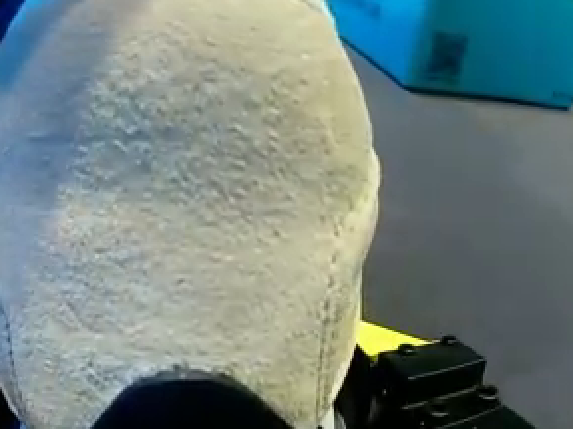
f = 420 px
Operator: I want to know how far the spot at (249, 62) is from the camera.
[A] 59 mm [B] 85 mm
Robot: A
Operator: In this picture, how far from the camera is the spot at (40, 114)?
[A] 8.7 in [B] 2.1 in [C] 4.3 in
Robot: B
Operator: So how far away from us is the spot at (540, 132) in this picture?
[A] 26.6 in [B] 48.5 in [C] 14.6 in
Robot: C
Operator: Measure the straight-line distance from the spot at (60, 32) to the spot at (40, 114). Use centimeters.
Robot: 1.3 cm
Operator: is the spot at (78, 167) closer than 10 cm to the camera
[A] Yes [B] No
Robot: A
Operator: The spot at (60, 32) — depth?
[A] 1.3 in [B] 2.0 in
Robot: B
